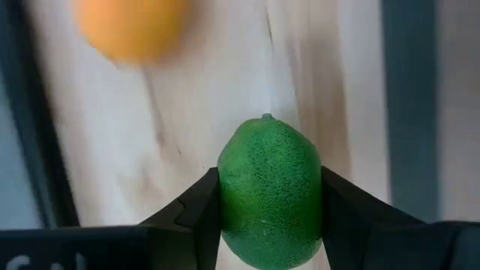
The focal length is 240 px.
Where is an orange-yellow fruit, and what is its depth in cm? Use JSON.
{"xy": [132, 28], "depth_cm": 12.6}
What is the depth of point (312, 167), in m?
0.089
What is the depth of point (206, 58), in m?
0.166
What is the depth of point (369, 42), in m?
0.139
